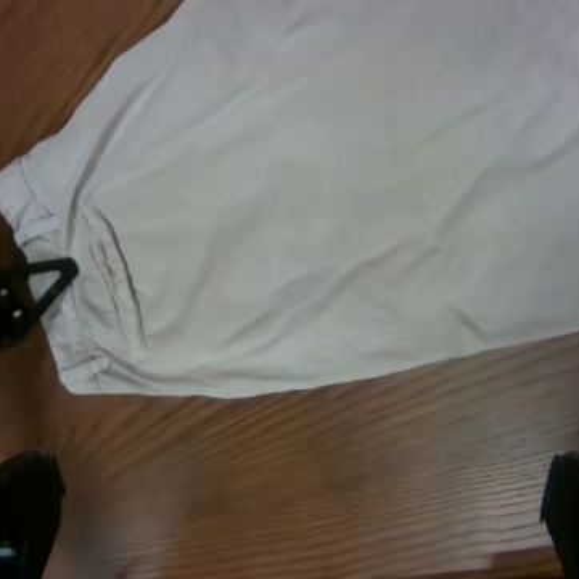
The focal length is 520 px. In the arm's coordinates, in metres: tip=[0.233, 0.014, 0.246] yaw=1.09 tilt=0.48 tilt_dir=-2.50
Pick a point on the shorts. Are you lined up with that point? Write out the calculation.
Shorts: at (438, 177)
Where the gripper would land: (483, 261)
Error right in the image ≈ -0.032 m
Error up in the image ≈ 0.050 m
Image right, in the arm's axes = (cos(yaw), sin(yaw)) = (cos(1.09), sin(1.09)) = (0.462, 0.887)
Image up, in the arm's axes = (-sin(yaw), cos(yaw)) = (-0.887, 0.462)
Move = error right × image right + error up × image up = -0.032 × (0.462, 0.887) + 0.050 × (-0.887, 0.462) = (-0.059, -0.005) m
New position = tip + move = (0.233, 0.014) + (-0.059, -0.005) = (0.174, 0.009) m
Distance to move = √((-0.059)² + (-0.005)²) = 0.059 m
Lined up (within 0.02 m)? 0.059 ≥ 0.02, so no
